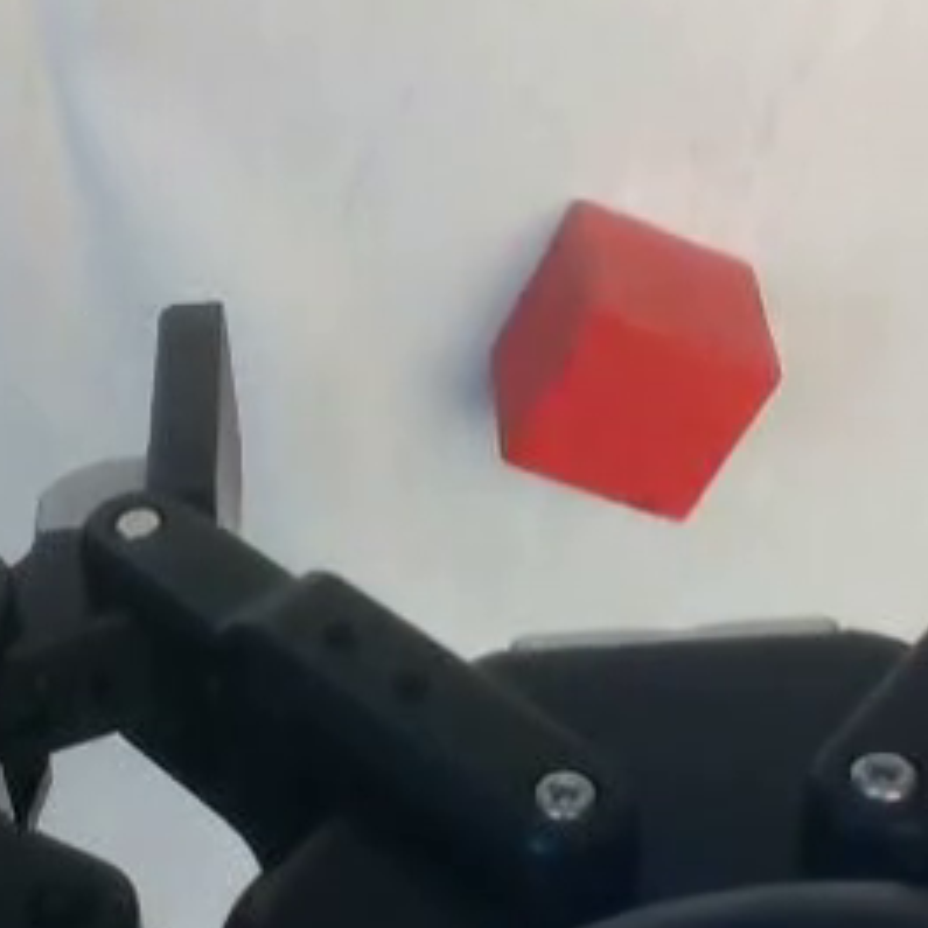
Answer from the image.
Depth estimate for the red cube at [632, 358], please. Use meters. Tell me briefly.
0.490 m from the camera.

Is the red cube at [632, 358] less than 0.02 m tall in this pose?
no

